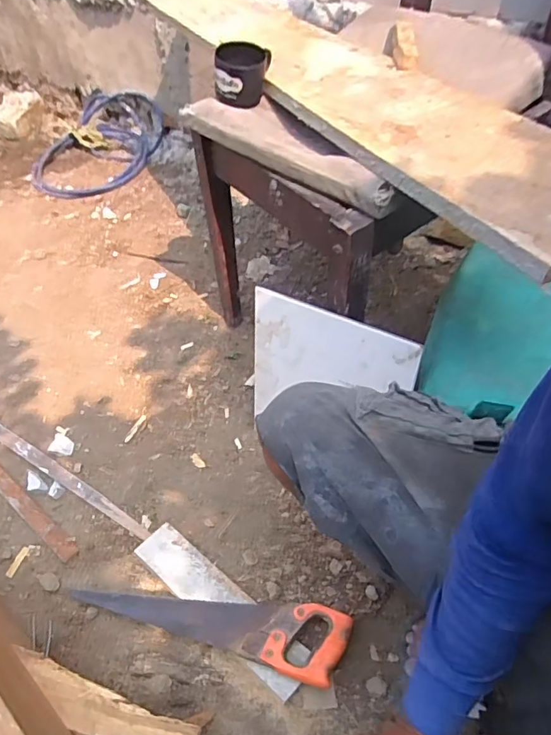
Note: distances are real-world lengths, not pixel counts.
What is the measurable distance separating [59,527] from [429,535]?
67.9 cm

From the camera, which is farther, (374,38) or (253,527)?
(374,38)

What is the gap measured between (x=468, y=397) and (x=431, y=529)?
225 millimetres

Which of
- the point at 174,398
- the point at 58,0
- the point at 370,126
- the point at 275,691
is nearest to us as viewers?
the point at 275,691

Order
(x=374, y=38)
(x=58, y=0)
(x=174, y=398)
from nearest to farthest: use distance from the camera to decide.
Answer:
(x=374, y=38), (x=174, y=398), (x=58, y=0)

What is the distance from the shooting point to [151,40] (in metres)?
1.533

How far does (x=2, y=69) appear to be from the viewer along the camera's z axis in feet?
6.343

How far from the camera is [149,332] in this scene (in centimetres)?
120.2

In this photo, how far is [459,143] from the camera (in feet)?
2.165

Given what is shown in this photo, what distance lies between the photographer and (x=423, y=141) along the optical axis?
68.0 centimetres

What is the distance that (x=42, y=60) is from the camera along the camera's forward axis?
5.902ft

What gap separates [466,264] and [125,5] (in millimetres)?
1224

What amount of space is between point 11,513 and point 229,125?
760 millimetres

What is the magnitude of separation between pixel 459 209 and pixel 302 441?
0.281 meters

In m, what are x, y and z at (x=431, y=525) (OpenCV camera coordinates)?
(0.156, 0.171, 0.497)

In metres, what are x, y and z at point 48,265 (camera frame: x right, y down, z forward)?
(-0.629, -0.239, 1.402)

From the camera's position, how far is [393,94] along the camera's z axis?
0.782m

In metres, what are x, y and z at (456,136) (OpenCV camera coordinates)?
(0.200, -0.240, 0.670)

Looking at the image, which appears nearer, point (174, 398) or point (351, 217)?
point (351, 217)

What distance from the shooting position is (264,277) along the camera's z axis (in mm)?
1299

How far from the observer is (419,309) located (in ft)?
3.722

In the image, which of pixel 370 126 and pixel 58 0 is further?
pixel 58 0

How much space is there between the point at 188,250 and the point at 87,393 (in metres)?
0.506
